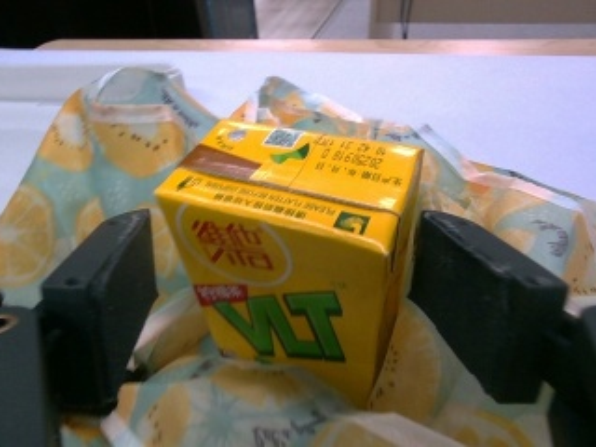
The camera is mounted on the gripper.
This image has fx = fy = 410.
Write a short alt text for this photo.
Yellow VLT drink carton between black gripper fingers

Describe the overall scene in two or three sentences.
A yellow drink carton with green and red lettering sits between two black gripper fingers. Around and beneath it is crumpled, pale blue-green material printed with orange citrus slices. Behind it is a white surface with a light brown edge.

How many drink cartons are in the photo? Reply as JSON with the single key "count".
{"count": 1}

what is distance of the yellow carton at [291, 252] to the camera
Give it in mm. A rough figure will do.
98 mm

